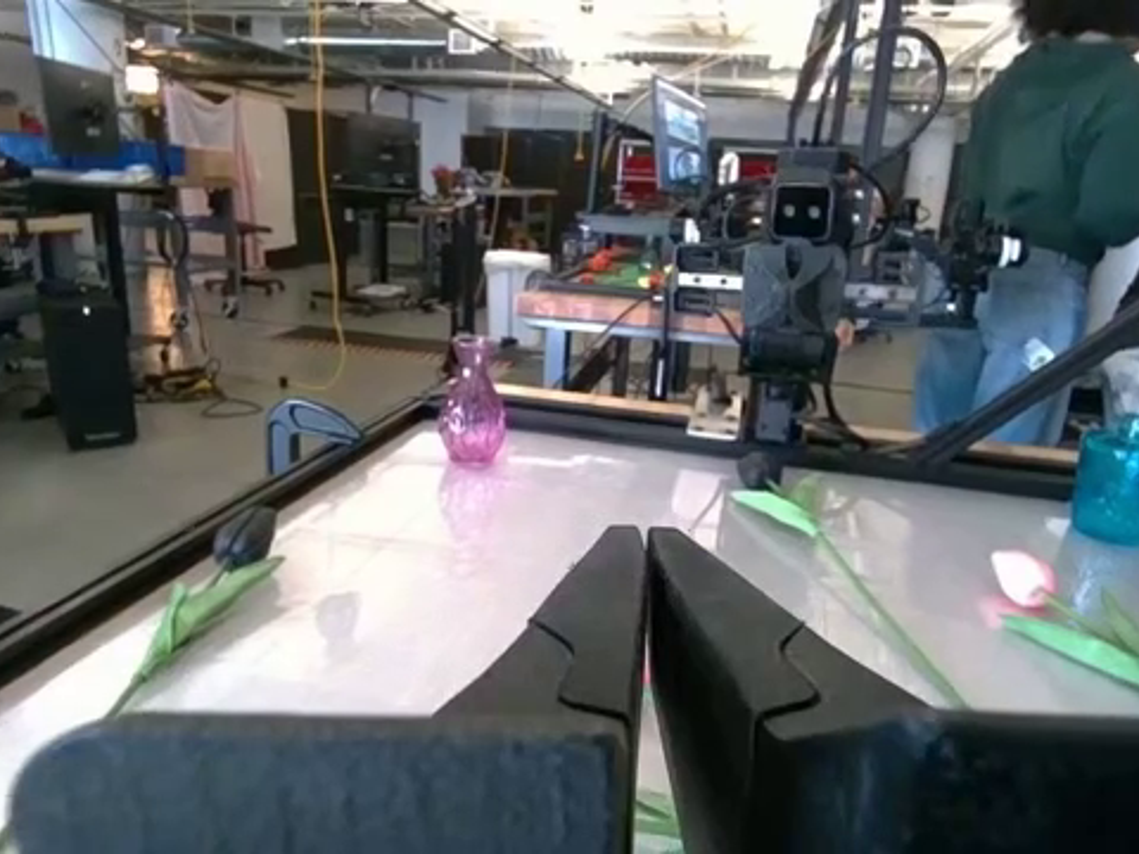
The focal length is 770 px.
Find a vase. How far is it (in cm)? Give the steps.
Position in the image: (471, 423)
Edge pixels: (472, 338), (472, 463)
Apparent span = 463 - 338 = 125 px
Physical span: about 11.1 cm
Depth = focal length * physical span / apparent span = 770 * 11.1 / 125 = 68.4 cm
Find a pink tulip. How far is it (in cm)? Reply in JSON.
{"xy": [1026, 577], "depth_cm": 54.0}
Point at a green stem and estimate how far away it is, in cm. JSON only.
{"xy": [936, 677], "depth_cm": 42.1}
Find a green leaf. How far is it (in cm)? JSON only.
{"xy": [1083, 648], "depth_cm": 45.4}
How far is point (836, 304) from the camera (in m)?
0.561
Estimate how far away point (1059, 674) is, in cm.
42.9
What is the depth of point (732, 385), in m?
1.003
